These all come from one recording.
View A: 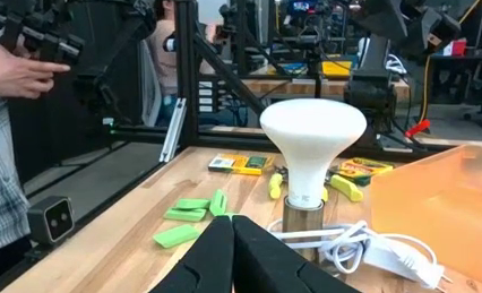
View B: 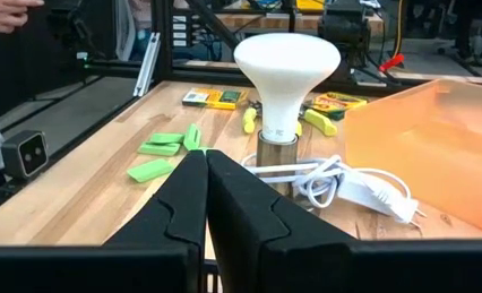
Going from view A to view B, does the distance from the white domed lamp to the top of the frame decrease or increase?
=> decrease
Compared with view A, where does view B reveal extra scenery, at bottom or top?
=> bottom
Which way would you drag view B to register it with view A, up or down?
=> down
